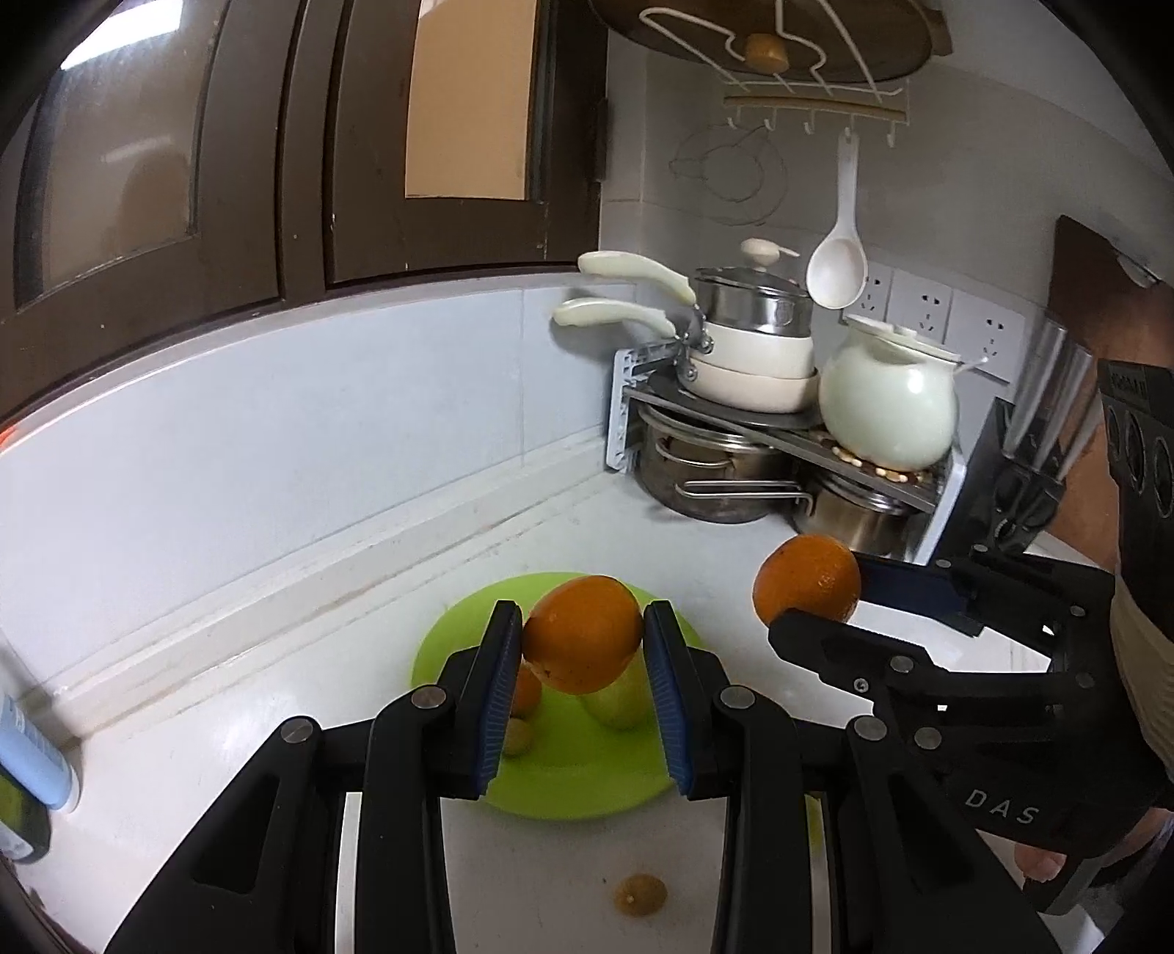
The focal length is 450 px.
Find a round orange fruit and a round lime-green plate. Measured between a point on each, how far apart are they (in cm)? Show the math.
Round orange fruit: at (580, 637), depth ≈ 11.2 cm
Round lime-green plate: at (580, 770), depth ≈ 25.2 cm
Gap across the image ≈ 13.9 cm
Depth gap = 25.2 - 11.2 = 14.0 cm
Distance = sqrt(gap across the image^2 + depth gap^2) = sqrt(13.9^2 + 14.0^2) = 19.7 cm
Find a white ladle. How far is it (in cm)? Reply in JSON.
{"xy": [837, 266], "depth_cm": 39.1}
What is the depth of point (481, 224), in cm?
41.0
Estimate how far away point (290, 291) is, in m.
0.30
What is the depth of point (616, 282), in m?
0.51
